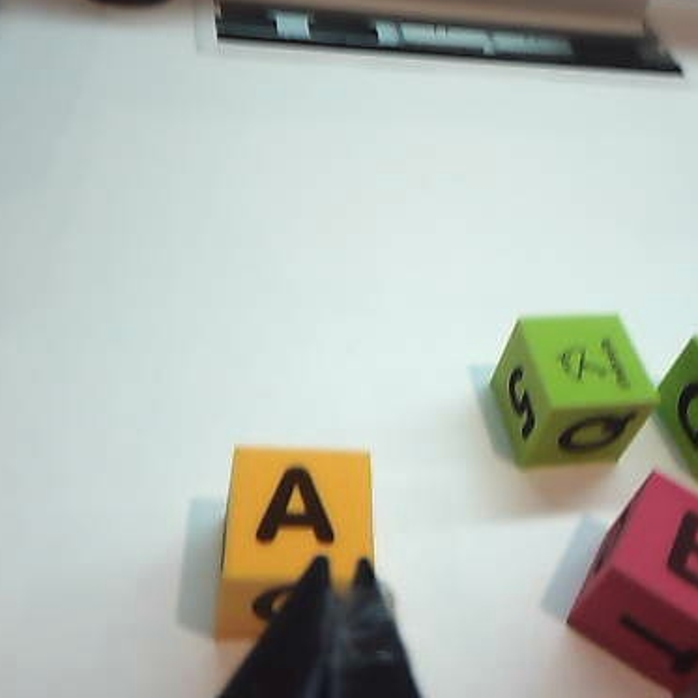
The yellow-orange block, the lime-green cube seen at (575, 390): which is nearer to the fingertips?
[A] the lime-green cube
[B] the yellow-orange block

B

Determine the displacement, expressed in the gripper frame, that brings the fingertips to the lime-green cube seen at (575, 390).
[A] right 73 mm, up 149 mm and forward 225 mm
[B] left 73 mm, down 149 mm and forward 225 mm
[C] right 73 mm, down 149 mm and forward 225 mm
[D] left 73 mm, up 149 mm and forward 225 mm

C

